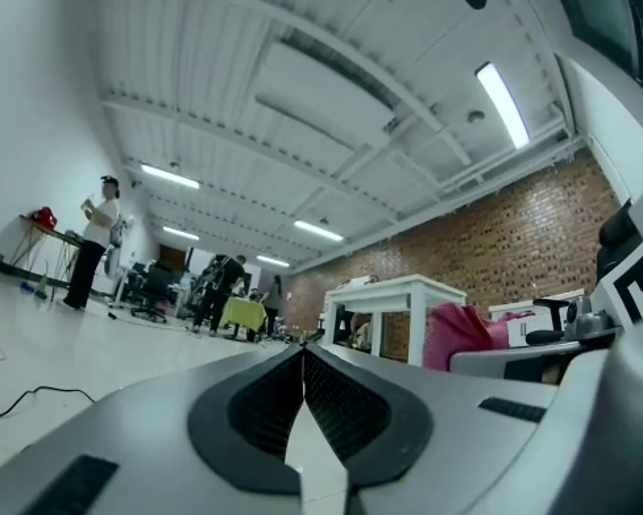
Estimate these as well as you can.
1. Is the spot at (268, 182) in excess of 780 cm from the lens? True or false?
false
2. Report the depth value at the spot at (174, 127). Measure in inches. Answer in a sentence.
Measured from the camera, the spot at (174, 127) is 88.6 in away.
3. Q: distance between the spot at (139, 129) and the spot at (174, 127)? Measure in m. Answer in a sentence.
As the crow flies, the spot at (139, 129) to the spot at (174, 127) is 0.786 m.
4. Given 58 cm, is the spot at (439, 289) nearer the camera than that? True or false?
false
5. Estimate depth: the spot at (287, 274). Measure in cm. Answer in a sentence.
The camera is separated from the spot at (287, 274) by 729.1 cm.
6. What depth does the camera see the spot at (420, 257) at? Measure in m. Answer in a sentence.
Looking through the camera, the spot at (420, 257) is about 3.370 m away.
